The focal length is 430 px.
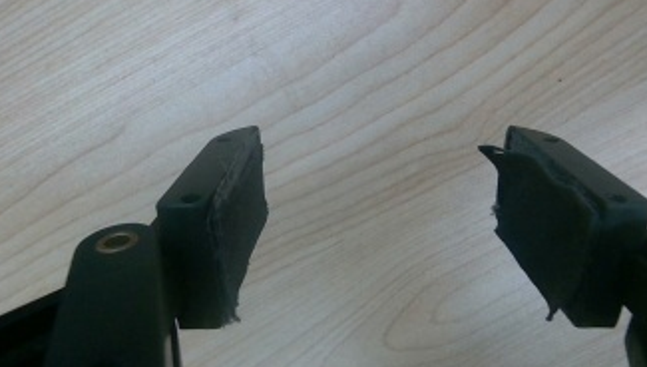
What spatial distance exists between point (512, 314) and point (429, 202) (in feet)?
0.180

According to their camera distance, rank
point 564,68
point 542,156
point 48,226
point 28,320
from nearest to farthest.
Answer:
point 28,320 < point 542,156 < point 564,68 < point 48,226

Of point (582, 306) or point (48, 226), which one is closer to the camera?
point (582, 306)

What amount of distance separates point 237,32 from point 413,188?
3.92 inches

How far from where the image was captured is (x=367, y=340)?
0.175 m

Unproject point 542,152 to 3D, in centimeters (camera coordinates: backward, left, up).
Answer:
(-9.3, -4.9, 0.7)

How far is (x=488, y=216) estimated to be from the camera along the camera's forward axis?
6.69 inches

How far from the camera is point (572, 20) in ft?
0.550

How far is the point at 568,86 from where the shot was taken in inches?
6.58

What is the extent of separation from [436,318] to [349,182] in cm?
6.5

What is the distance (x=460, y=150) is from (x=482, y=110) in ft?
0.061

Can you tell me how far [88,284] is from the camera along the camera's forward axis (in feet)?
0.221

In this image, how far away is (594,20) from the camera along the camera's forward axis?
0.166 meters

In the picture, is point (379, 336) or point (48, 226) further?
point (48, 226)

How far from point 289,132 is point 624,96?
5.38 inches

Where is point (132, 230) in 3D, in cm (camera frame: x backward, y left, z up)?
(-8.0, 3.4, -0.8)

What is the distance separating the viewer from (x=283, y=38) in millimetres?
183

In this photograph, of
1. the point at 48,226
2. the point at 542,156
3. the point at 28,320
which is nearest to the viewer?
the point at 28,320

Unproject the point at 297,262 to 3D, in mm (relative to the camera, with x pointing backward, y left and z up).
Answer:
(-180, 10, -32)

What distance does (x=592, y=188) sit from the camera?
0.076 m

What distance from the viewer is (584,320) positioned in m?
0.081

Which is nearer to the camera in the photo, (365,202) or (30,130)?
(365,202)

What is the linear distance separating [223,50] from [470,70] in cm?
10.4
